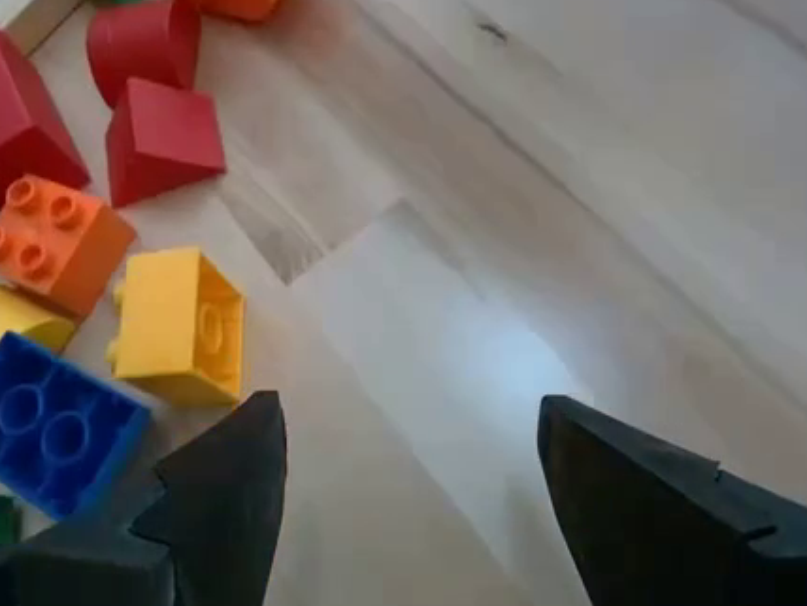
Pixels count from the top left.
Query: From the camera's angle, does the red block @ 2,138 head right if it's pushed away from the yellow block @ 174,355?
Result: no
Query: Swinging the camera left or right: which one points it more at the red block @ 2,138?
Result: left
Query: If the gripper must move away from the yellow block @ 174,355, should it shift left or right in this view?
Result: right
